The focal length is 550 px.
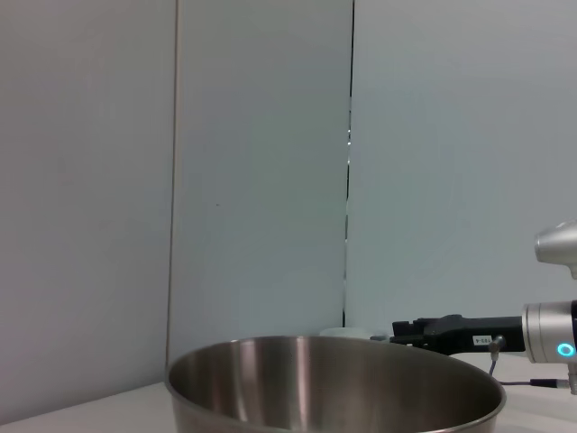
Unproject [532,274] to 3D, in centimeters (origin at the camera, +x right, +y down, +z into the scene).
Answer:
(35.7, 8.0, 79.2)

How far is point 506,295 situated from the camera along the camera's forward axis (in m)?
0.811

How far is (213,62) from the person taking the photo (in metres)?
0.691

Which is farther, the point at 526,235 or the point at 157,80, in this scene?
the point at 526,235

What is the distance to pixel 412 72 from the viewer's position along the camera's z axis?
2.933ft

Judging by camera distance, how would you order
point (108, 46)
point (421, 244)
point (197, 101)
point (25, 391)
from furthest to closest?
point (421, 244) → point (197, 101) → point (108, 46) → point (25, 391)

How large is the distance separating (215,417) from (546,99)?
0.703 metres

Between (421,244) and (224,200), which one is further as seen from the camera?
(421,244)

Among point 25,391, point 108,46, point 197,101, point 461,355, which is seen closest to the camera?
point 25,391

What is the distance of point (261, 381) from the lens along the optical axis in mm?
423

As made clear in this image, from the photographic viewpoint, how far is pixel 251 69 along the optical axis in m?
0.747

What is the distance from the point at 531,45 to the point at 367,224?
0.361 metres

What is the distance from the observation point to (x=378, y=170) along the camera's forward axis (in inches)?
36.33

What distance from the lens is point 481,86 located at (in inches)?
32.83

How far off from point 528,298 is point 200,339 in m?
0.469

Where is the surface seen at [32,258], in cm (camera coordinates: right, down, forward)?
(-23.3, 3.7, 51.5)

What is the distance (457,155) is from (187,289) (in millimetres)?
466

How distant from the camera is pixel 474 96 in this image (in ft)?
2.755

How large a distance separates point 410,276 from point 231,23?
1.557 feet

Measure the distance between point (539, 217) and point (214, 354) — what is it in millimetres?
577

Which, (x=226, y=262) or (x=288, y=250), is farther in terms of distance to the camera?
(x=288, y=250)

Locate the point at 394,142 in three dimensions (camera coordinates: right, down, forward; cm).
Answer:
(18.5, -12.7, 90.9)

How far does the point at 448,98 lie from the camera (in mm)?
861
